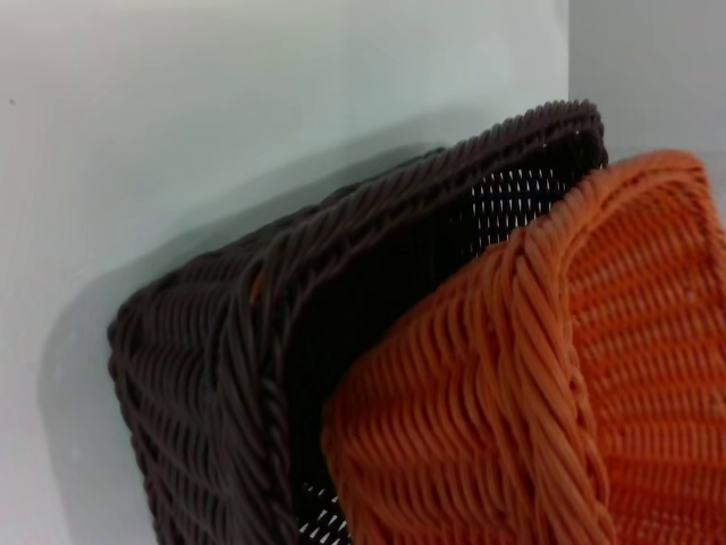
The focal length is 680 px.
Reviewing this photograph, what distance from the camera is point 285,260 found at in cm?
19.4

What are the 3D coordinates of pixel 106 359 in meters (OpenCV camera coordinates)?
(-0.096, 0.031, 0.252)

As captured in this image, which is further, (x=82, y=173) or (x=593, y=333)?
(x=593, y=333)

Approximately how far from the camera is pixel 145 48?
0.241 meters

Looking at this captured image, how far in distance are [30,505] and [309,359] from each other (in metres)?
0.132

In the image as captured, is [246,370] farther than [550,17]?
No

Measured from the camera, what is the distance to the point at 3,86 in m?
0.206

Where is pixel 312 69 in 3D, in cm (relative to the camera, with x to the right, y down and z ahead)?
(-2.6, -9.2, 31.1)

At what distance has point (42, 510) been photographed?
0.242 meters

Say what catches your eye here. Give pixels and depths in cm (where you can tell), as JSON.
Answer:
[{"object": "orange basket", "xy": [546, 385]}, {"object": "brown basket", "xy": [228, 374], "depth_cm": 18.4}]

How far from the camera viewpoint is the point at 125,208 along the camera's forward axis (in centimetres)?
24.7

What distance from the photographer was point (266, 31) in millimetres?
285

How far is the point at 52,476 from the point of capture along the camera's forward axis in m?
0.243

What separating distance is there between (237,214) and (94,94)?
0.078m

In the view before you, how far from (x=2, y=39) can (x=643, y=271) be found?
0.315 metres

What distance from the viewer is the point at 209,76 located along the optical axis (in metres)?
0.266

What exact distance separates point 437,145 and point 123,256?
0.218 metres

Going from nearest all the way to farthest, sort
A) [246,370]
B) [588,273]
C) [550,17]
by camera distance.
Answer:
[246,370], [588,273], [550,17]
